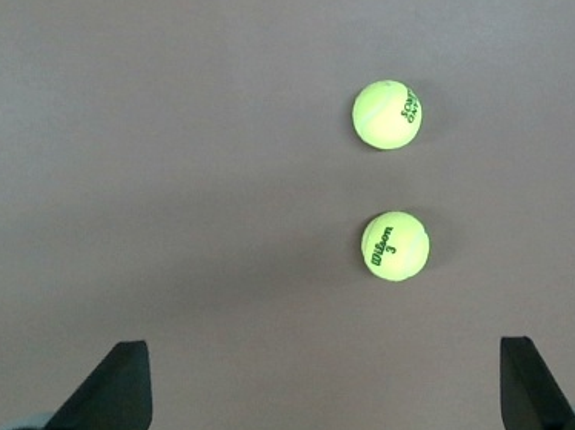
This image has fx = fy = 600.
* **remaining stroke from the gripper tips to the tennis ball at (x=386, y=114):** 401 millimeters
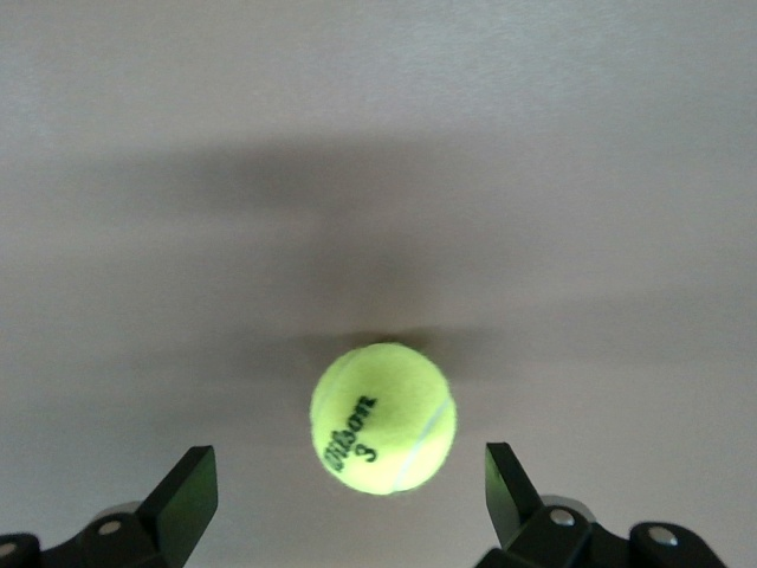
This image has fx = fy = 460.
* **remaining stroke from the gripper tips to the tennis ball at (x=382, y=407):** 25 millimeters
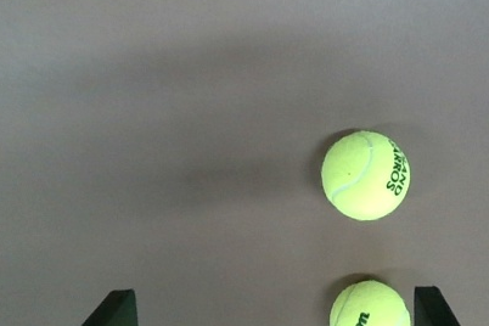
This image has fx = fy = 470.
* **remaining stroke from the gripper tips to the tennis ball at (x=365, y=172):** 174 millimeters
